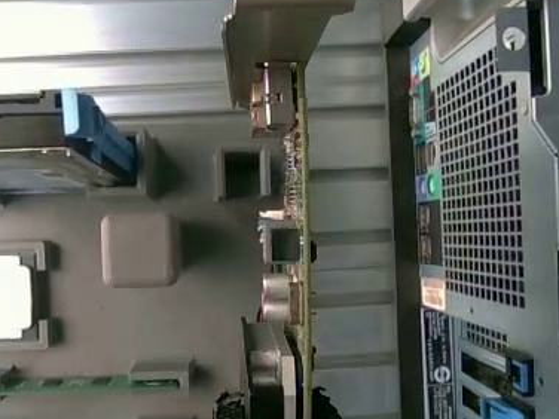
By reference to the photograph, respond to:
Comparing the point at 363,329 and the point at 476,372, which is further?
the point at 363,329

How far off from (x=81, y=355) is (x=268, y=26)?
11.23 inches

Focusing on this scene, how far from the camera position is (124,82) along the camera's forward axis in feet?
1.213

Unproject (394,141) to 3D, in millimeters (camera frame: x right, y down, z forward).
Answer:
(70, -41, 365)

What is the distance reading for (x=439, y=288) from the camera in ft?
1.091

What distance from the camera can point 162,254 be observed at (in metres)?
0.223

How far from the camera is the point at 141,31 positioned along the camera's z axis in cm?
37.2

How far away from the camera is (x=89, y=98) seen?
215 millimetres

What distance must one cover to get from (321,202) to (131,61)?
150mm

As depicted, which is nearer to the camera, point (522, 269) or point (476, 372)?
point (522, 269)

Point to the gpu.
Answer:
(283, 254)

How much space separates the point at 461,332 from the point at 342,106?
0.158 m

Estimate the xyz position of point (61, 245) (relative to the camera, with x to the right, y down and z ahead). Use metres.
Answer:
(-0.135, 0.023, 0.354)

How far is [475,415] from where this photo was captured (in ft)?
1.092

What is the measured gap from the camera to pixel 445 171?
31.9 centimetres

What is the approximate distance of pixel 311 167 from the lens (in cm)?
37.7

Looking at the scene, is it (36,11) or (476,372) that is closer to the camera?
(476,372)

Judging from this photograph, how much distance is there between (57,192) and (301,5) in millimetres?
257
